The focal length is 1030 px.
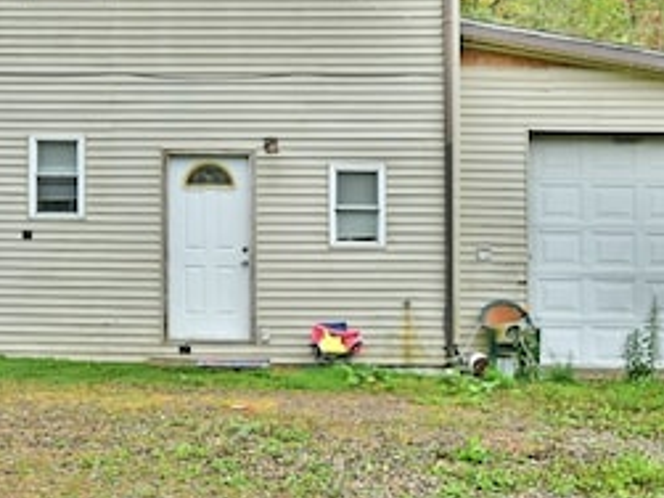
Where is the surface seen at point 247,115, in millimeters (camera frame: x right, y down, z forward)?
(-854, -1338, 10226)

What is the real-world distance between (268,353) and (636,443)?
409 cm

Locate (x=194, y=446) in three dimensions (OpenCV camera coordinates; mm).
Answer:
(-855, 1208, 6384)

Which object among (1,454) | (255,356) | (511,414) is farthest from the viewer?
(255,356)

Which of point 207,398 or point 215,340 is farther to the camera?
point 215,340

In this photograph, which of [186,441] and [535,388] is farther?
[535,388]

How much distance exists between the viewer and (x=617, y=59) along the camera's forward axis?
10545 mm

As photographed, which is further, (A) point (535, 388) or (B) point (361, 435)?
(A) point (535, 388)

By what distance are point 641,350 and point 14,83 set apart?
22.5 feet

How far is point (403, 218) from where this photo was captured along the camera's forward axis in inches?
406

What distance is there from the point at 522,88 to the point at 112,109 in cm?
416

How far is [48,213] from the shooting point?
10.1m

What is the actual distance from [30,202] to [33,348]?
56.7 inches

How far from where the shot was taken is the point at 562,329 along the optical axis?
10843 millimetres

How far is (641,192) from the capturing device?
10.9m

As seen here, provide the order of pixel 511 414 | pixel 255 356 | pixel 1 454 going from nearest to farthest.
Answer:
pixel 1 454, pixel 511 414, pixel 255 356

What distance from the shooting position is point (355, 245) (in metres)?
10.3

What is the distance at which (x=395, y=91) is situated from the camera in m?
10.3

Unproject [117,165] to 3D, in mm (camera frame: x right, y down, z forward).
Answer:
(-2142, -832, 10133)

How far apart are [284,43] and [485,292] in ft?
10.5

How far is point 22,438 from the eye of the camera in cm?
645

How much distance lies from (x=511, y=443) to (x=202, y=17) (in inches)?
215

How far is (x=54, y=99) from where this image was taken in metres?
10.1
